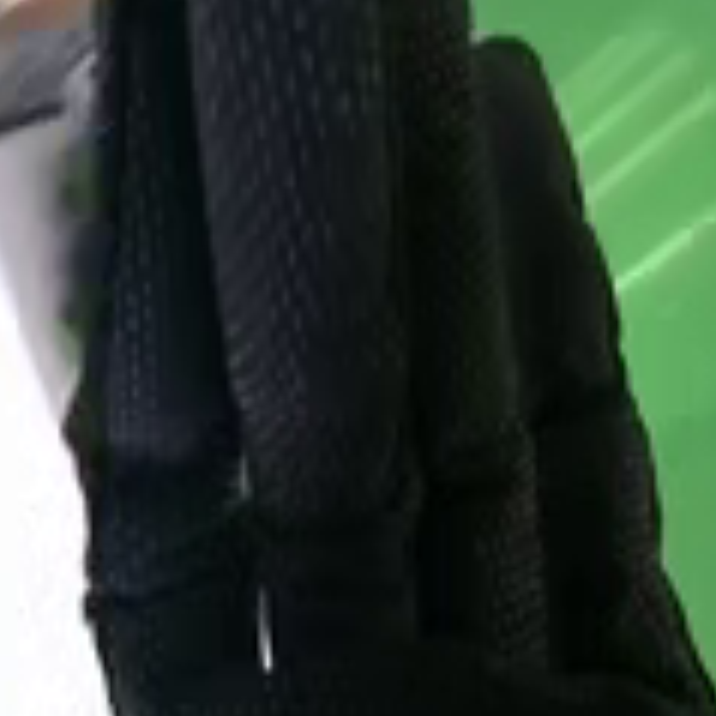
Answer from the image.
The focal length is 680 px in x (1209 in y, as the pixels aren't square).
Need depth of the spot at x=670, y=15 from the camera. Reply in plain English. Relative to the camera, the spot at x=670, y=15 sits at a depth of 1.05 metres.
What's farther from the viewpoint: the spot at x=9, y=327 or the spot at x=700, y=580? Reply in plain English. From the camera's viewpoint, the farther of the spot at x=9, y=327 and the spot at x=700, y=580 is the spot at x=9, y=327.
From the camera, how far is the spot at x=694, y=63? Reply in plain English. Relative to the camera, the spot at x=694, y=63 sits at a depth of 1.05 metres.
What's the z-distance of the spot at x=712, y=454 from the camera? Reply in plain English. Seen from the camera, the spot at x=712, y=454 lies at a depth of 1.17 metres.
